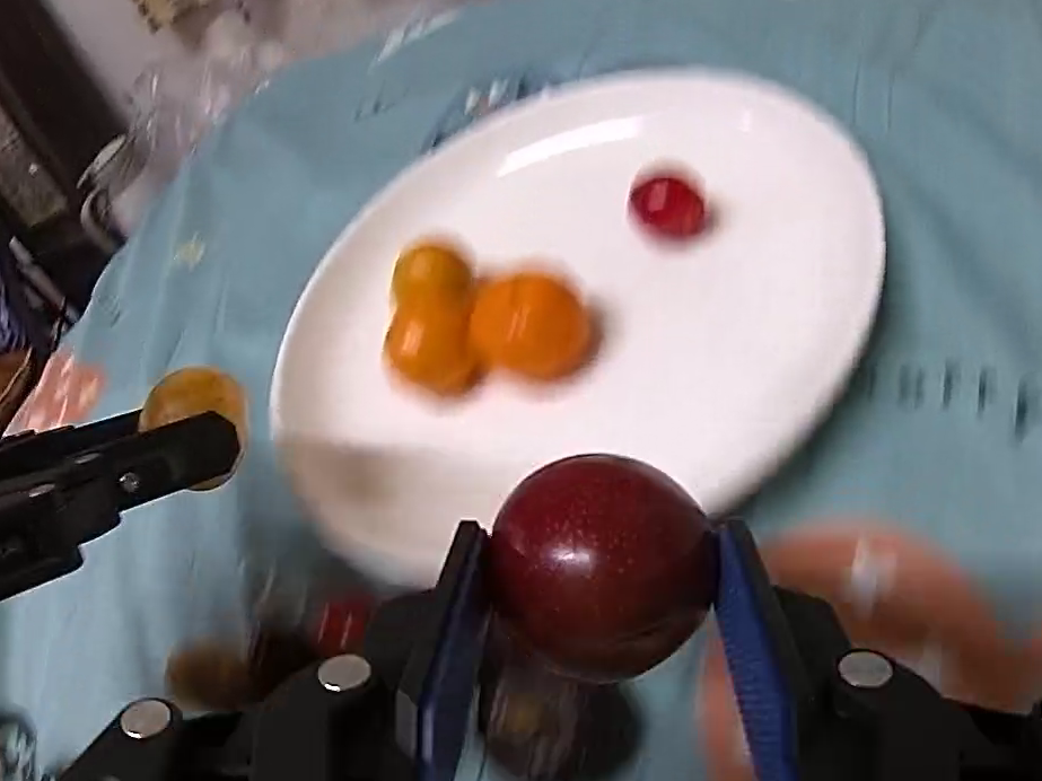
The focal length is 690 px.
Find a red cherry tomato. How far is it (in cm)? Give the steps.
Location: (663, 200)
Edge pixels: (629, 205), (707, 205)
Size in the image = 707 − 629 = 78 px
Real size ≈ 3.1 cm
Distance = focal length × real size ÷ size in the image = 690 × 3.1 ÷ 78 = 27.4 cm
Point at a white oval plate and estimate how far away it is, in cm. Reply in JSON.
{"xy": [732, 343], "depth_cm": 24.1}
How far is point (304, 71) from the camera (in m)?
0.632
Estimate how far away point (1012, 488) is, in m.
0.174
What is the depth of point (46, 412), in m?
0.406
